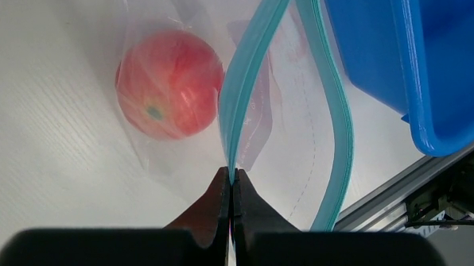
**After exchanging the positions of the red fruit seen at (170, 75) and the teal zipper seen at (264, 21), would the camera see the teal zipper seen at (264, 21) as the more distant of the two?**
yes

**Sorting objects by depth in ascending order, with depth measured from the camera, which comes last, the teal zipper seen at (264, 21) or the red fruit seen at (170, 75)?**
the red fruit

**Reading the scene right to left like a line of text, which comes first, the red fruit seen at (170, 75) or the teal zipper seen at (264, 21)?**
the teal zipper

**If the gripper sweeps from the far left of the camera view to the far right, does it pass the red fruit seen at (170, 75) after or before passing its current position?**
before

